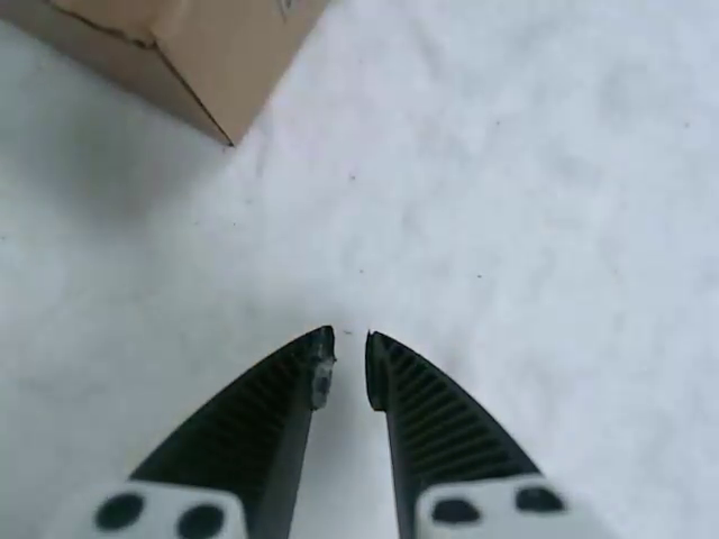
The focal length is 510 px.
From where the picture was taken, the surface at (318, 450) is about 5.5 inches away.
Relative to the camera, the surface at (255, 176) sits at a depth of 5.8 inches.
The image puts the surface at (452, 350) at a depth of 5.6 inches.
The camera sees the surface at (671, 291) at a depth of 5.5 inches.
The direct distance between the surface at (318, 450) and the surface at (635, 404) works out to 3.4 inches.
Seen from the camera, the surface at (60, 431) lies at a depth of 5.5 inches.
